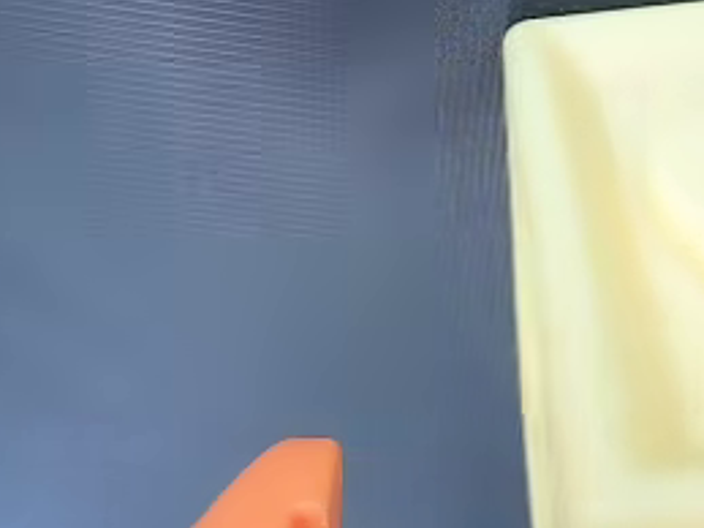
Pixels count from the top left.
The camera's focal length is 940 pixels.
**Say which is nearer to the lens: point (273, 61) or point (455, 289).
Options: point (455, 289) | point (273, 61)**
point (273, 61)

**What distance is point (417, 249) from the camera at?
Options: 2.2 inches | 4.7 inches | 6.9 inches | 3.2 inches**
6.9 inches

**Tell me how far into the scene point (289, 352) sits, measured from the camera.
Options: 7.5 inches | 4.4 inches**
7.5 inches

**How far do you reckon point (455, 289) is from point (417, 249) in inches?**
0.5 inches.

